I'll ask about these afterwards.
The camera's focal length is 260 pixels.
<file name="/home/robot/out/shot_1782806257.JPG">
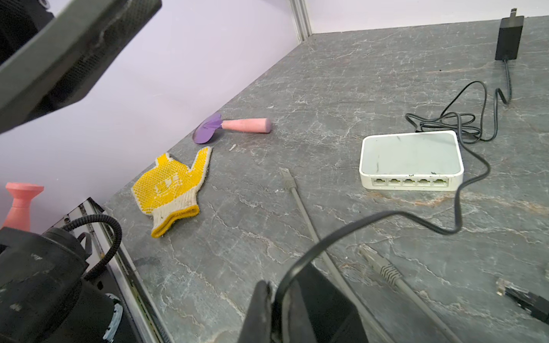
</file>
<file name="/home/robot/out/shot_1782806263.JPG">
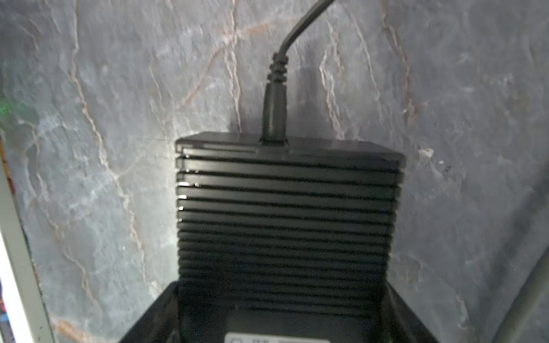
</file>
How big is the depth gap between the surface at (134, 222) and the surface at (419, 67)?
2.2 cm

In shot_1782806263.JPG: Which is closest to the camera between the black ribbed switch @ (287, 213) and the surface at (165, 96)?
the black ribbed switch @ (287, 213)

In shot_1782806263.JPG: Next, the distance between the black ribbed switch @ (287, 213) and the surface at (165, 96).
7.7 cm

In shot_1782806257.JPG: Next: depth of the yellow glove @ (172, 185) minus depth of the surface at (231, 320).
17.9 cm

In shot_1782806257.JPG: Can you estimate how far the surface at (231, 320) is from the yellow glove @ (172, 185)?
25.2 cm

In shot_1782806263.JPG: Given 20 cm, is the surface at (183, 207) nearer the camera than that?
yes

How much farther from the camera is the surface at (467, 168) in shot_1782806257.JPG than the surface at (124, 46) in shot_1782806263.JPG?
18.0 cm

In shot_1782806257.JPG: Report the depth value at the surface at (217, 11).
61.7 cm

